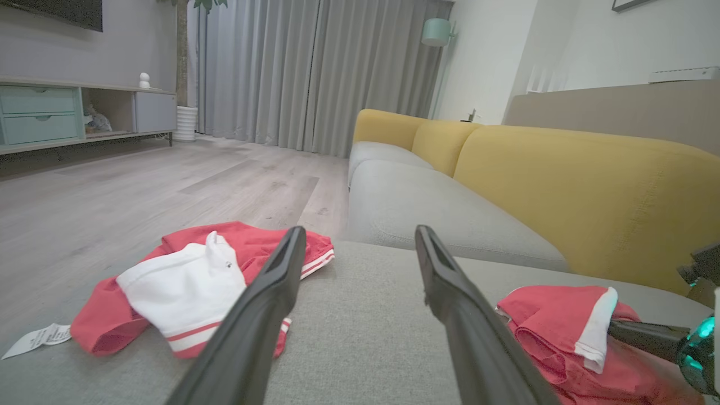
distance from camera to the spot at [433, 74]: 3.53 metres.
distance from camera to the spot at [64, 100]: 1.54 metres.
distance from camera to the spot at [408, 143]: 2.90 metres.
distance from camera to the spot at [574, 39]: 1.60 metres.
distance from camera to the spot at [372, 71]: 3.48 metres.
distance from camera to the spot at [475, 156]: 1.50 metres.
